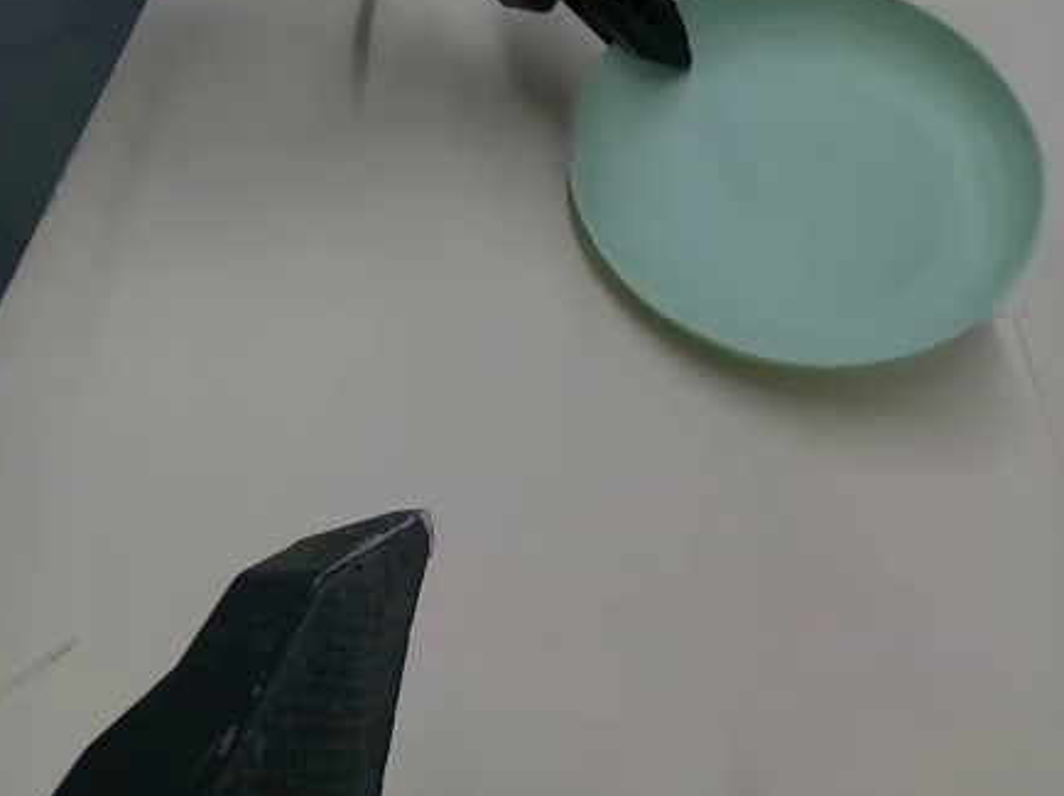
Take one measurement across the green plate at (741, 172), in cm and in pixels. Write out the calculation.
True span ≈ 19.6 cm
Edge pixels: (572, 172), (1040, 172)
Apparent span = 1040 - 572 = 468 px
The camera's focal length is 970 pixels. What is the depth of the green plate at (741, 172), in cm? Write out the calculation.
Depth = focal length · true span / apparent span = 970 · 19.6 / 468 = 40.6 cm
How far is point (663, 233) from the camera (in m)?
0.384
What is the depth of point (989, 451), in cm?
39.5
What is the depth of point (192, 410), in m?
0.288
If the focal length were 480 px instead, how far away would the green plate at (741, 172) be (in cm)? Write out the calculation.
Depth = focal length · true span / apparent span = 480 · 19.6 / 468 = 20.1 cm
